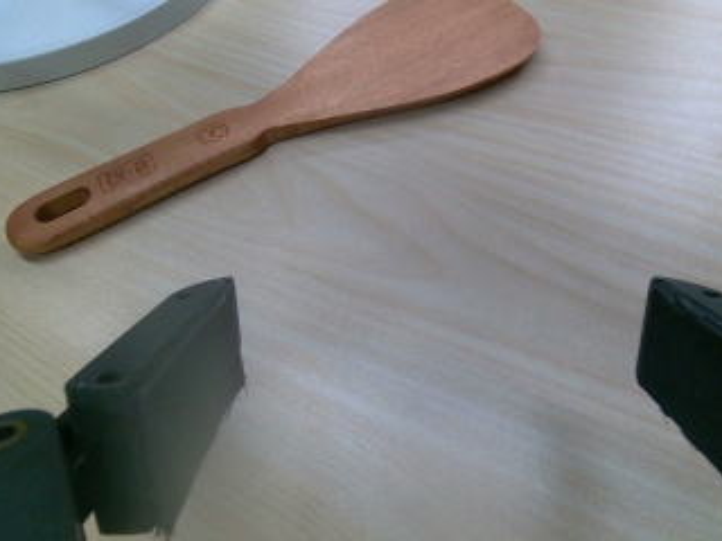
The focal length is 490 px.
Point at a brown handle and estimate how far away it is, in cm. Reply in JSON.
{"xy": [116, 188], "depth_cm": 17.0}
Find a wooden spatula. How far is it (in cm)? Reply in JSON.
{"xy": [425, 50], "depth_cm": 20.4}
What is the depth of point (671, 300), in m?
0.085
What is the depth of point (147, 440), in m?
0.064
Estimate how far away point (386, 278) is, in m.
0.153
